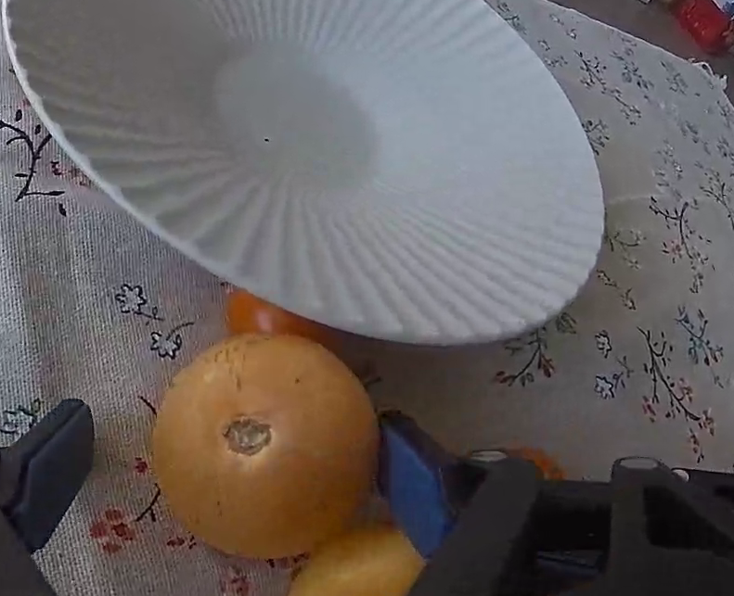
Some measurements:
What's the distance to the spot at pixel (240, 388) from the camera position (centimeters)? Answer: 14.2 centimeters
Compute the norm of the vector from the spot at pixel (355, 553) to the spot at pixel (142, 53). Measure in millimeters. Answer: 160 millimeters
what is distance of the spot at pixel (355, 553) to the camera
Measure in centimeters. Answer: 13.8 centimeters
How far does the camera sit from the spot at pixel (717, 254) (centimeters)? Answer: 36.2 centimeters
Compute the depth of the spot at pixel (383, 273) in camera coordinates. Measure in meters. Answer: 0.188 meters
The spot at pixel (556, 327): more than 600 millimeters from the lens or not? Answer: no
